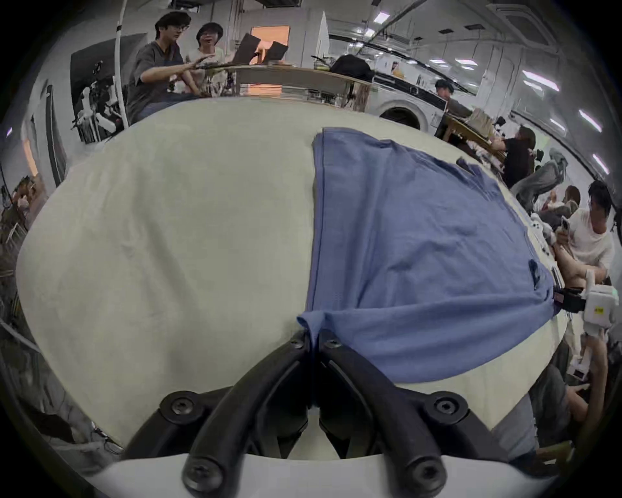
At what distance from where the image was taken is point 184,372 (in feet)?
0.337

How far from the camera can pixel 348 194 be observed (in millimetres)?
221

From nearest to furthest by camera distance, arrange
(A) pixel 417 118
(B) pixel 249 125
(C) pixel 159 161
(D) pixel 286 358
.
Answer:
(D) pixel 286 358 < (C) pixel 159 161 < (B) pixel 249 125 < (A) pixel 417 118

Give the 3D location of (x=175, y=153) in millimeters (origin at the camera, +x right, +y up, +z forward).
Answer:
(-231, 163, 228)

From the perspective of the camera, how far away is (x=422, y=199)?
0.809 ft

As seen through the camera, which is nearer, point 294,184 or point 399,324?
point 399,324

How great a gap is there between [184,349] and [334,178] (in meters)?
0.251

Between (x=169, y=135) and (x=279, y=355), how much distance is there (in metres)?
0.463

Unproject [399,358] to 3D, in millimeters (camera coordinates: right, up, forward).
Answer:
(73, -91, 125)

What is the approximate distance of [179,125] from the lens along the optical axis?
30.6cm

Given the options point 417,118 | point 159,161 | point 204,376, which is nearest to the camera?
point 204,376

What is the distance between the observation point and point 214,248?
154 mm

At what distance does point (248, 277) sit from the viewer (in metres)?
0.147

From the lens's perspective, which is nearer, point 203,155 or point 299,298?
point 299,298

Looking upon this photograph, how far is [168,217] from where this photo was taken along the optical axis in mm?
160

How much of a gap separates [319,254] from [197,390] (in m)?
0.160

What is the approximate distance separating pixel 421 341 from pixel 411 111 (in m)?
1.476

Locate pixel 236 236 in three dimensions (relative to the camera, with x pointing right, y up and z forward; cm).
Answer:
(-7.0, 1.3, 16.3)

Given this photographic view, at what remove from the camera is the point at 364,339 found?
12.7 cm

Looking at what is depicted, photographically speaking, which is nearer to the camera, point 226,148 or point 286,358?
point 286,358

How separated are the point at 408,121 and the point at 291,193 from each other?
1.409 meters

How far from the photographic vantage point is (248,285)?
143 mm

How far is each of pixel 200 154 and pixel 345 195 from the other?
0.760ft
